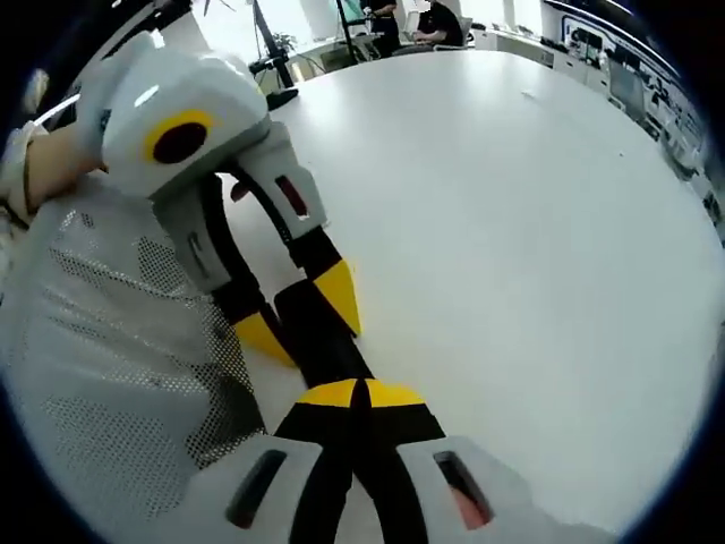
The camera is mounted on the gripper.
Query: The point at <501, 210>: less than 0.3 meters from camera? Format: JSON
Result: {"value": true}
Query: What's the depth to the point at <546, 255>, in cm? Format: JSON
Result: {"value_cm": 14.9}
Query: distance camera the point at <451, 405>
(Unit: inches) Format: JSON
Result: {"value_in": 4.7}
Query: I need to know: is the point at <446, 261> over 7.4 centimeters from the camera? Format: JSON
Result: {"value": true}
